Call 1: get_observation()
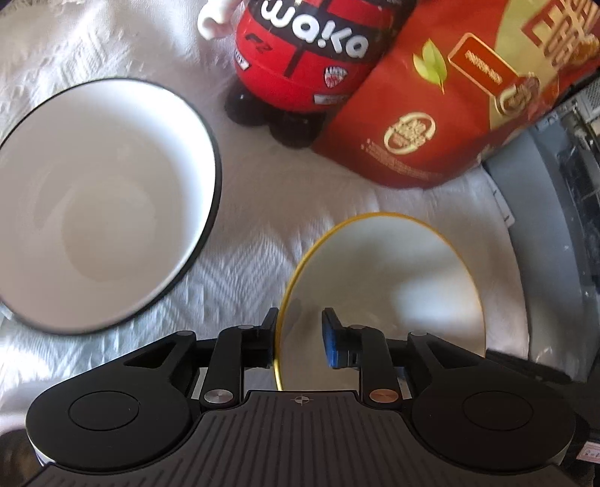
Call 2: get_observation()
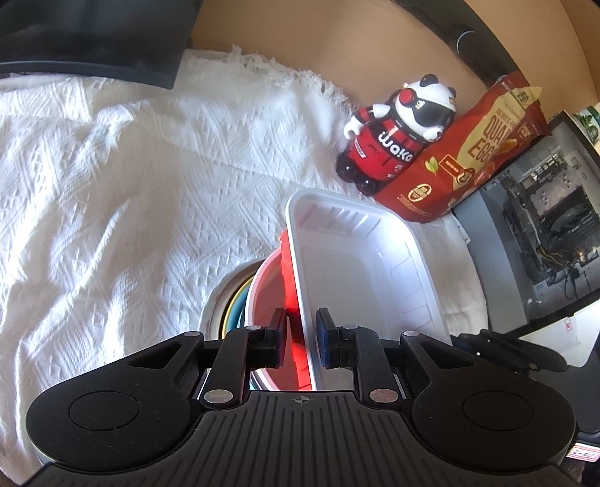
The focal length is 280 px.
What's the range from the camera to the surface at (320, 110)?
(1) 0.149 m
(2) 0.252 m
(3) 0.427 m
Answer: 3
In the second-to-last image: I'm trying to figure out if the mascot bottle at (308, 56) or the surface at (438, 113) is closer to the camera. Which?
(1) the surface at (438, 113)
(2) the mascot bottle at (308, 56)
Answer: 2
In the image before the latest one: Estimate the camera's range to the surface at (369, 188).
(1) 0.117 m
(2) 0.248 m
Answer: 2
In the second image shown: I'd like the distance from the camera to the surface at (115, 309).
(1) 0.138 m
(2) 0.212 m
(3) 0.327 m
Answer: 2
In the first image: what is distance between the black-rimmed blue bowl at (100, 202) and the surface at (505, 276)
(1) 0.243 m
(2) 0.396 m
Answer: 2
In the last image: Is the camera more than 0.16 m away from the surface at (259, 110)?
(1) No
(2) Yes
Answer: 2
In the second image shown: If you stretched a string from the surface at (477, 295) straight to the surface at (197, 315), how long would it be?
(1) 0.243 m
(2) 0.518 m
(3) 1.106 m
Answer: 2
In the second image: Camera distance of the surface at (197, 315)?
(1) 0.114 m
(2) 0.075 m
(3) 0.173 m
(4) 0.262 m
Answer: 4
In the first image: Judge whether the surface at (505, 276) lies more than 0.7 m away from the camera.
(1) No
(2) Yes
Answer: 1
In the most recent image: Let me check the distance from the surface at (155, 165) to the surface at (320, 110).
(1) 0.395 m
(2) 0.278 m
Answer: 2
